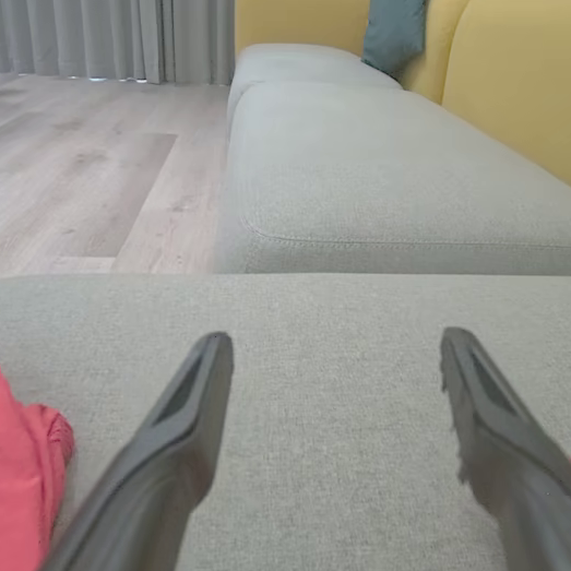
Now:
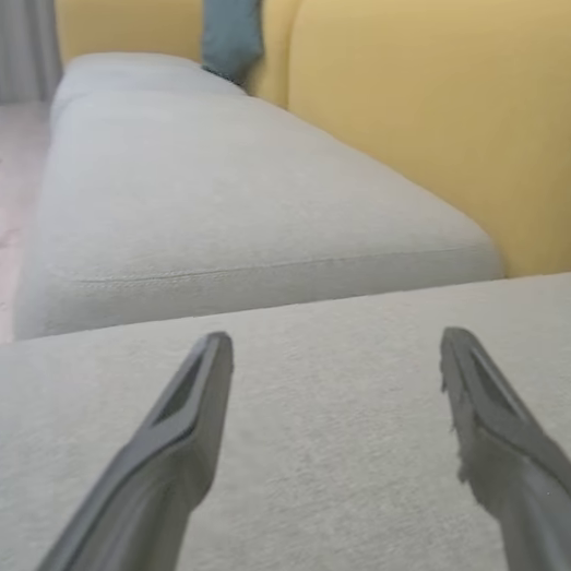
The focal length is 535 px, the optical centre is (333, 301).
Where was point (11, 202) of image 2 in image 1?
[185, 172]
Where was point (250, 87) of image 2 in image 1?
[406, 82]
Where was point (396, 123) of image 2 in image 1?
[552, 126]
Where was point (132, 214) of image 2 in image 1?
[315, 188]
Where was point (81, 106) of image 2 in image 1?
[260, 92]
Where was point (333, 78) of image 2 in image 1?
[492, 77]
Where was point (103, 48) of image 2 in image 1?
[274, 39]
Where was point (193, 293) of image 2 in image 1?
[362, 258]
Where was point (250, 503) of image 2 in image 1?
[429, 393]
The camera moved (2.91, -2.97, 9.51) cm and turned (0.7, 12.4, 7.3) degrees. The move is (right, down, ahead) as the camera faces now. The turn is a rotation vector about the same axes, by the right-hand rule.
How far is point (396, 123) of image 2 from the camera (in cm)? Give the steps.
Same point in image 1: (552, 126)
Lens distortion: small
With the camera's turn undone = (552, 126) rotated by (-0.7, -12.4, -7.3) degrees = (404, 125)
Disparity in x = 404 - 396 = 8 px, too small to triangulate
Estimated depth: about 96.7 cm
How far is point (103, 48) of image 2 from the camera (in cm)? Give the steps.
Same point in image 1: (274, 39)
Lens distortion: small
With the camera's turn undone = (274, 39) rotated by (-0.7, -12.4, -7.3) degrees = (118, 50)
Disparity in x = 118 - 103 = 15 px
Pixels from centre = 118 - 333 = -215 px
Depth = (focal length * move right - pixels from centre * move ahead) / disparity = (535 * 2.91 - (-215) * 9.51) / 15 = (1556.85 - (-2044.65)) / 15 = 3601.5 / 15 = 240.1 cm
